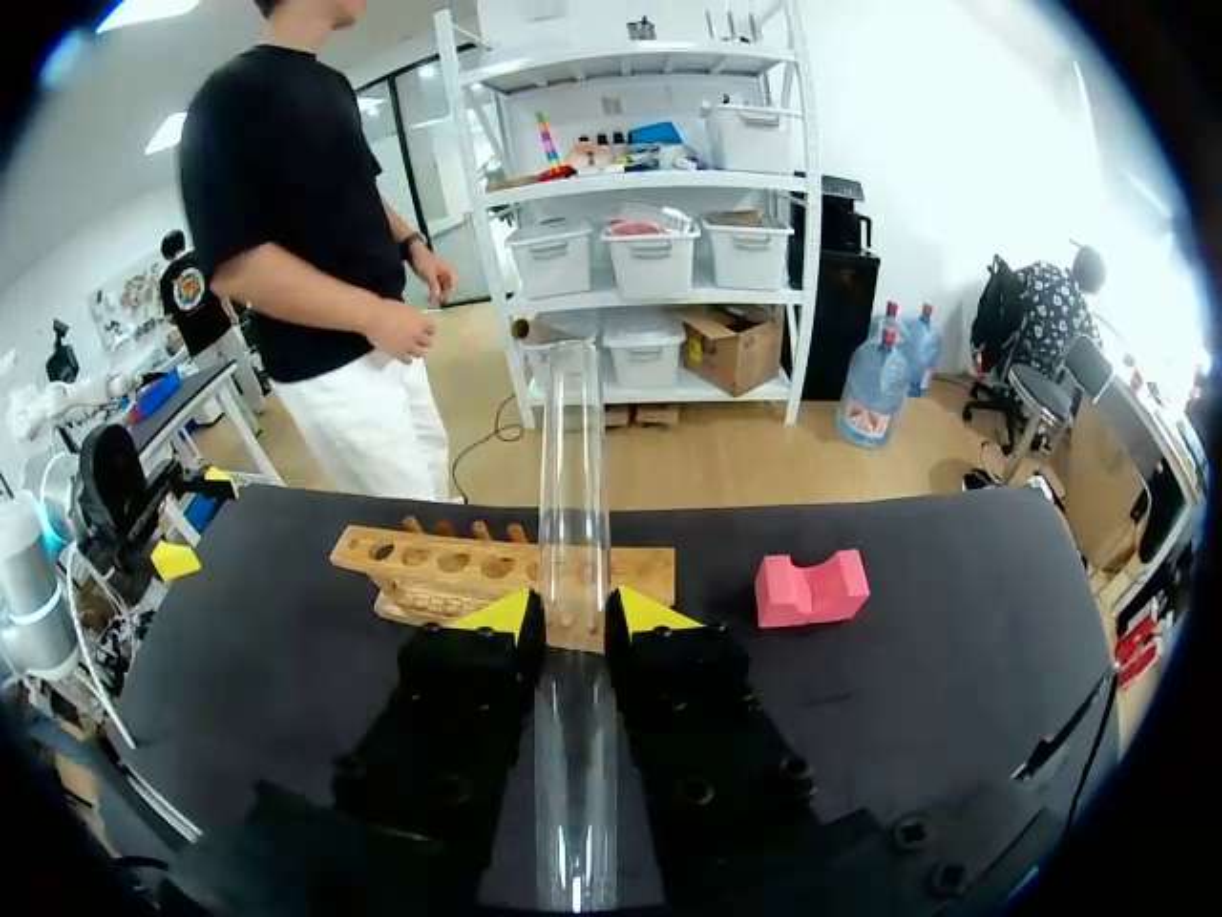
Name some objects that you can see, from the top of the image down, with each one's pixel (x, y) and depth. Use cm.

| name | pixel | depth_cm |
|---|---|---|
| white plastic bin | [743, 138] | 90.8 |
| white metal shelf | [623, 182] | 107.8 |
| white plastic bin | [552, 256] | 125.5 |
| white plastic bin | [745, 256] | 114.8 |
| white plastic bin | [659, 266] | 115.1 |
| white metal shelf | [604, 293] | 132.6 |
| white plastic bin | [545, 331] | 157.6 |
| white plastic bin | [642, 344] | 143.2 |
| large blue water bottle | [923, 344] | 136.6 |
| cardboard box | [736, 350] | 135.1 |
| large blue water bottle | [877, 384] | 120.8 |
| white metal shelf | [688, 388] | 154.1 |
| wooden test tube rack | [421, 577] | 23.2 |
| pink foam block | [787, 595] | 23.7 |

